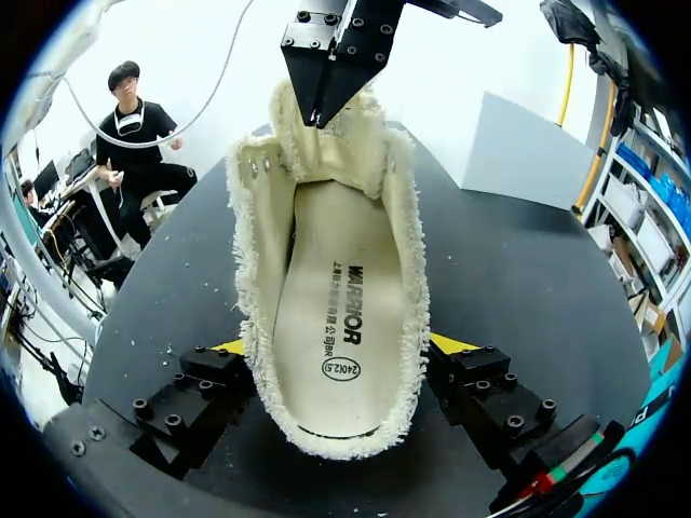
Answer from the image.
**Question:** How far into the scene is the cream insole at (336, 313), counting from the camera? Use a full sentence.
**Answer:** The cream insole at (336, 313) appears at a camera distance of 0.112 metres.

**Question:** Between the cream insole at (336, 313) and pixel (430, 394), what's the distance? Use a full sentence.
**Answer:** As the crow flies, the cream insole at (336, 313) to pixel (430, 394) is 0.072 metres.

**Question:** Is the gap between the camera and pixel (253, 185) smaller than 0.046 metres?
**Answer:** No.

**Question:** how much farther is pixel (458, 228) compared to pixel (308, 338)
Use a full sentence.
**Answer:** Pixel (458, 228) is farther from the camera than pixel (308, 338) by 0.106 metres.

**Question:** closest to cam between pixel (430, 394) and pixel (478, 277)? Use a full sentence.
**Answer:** Looking at pixel (430, 394) and pixel (478, 277), the camera sits closer to pixel (430, 394).

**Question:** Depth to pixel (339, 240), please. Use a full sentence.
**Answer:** Relative to the camera, pixel (339, 240) sits at a depth of 0.137 metres.

